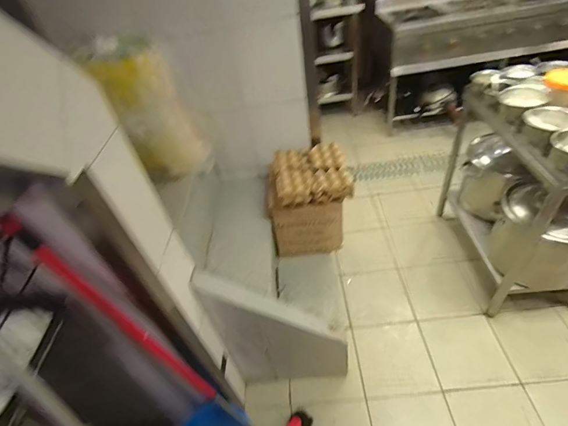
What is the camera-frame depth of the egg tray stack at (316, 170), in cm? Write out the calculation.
Edge pixels: (268, 176), (353, 177)
Real size across the view ≈ 35.1 cm
Apparent size = √((353 − 268)² + (177 − 176)²) = 85 px
Focal length ≈ 330 px
Depth = focal length × real size / apparent size = 330 × 35.1 / 85 = 136.3 cm
